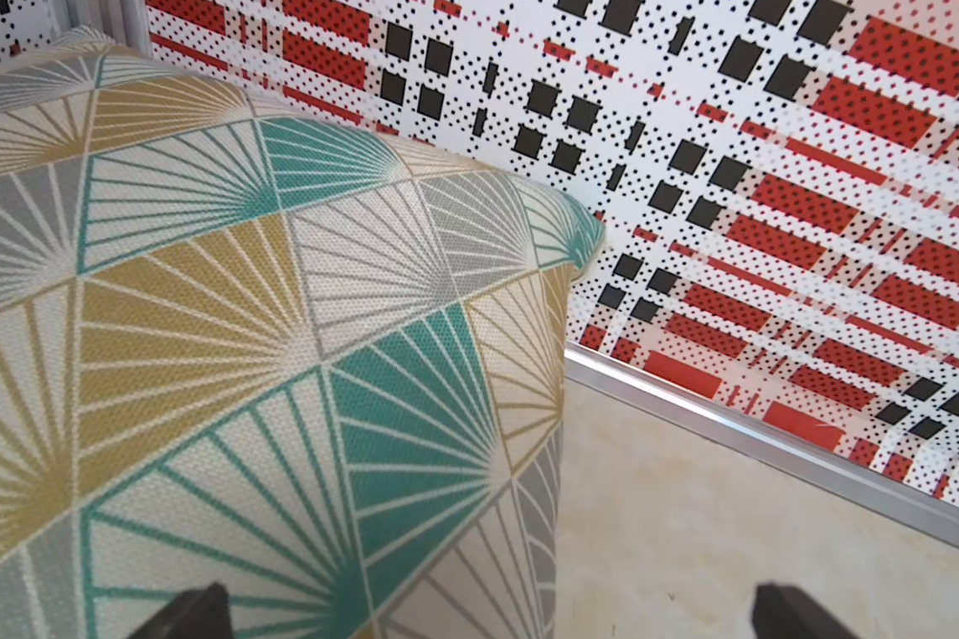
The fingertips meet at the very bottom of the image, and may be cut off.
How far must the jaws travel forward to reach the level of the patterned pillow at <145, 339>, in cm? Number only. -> 9.0
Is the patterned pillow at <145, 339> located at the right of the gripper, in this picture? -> no
